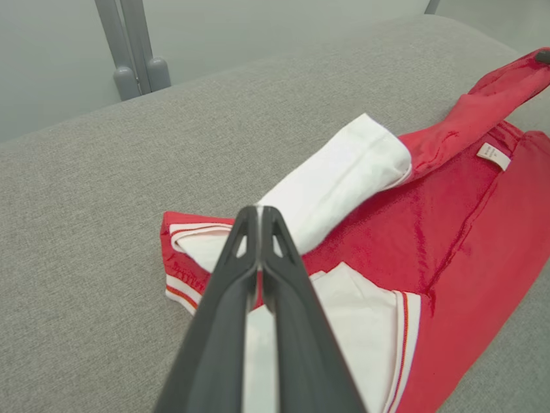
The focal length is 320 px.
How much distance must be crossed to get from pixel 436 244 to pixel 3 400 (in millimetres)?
340

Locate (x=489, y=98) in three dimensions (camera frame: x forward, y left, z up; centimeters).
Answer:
(34.1, -22.1, 11.2)

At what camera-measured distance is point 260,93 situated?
38.9 cm

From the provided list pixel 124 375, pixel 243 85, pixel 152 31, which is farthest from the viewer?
pixel 152 31

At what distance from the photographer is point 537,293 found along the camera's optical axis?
291mm

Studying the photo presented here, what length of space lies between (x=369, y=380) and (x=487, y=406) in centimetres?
10.3

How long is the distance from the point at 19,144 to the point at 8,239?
130 millimetres

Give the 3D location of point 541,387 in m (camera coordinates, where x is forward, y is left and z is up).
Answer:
(0.258, -0.207, -0.141)

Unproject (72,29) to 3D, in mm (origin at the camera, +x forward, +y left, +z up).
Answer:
(495, 342, 302)

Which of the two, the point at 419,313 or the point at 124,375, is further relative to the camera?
the point at 419,313

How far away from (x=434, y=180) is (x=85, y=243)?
328mm

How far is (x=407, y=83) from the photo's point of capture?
1.411ft

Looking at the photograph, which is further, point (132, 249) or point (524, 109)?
point (524, 109)

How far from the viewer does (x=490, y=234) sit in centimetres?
29.6

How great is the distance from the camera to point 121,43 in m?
0.56

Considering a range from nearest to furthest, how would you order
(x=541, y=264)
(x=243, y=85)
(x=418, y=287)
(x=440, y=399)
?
1. (x=440, y=399)
2. (x=418, y=287)
3. (x=541, y=264)
4. (x=243, y=85)

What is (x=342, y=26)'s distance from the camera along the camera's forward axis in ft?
2.88

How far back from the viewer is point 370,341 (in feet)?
0.74

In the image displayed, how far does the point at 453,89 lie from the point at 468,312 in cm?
31.3

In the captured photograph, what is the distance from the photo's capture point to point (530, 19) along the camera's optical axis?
1675 millimetres

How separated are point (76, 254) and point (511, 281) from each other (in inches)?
14.01

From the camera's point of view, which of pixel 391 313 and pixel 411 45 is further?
pixel 411 45

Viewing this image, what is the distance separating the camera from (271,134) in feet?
1.11
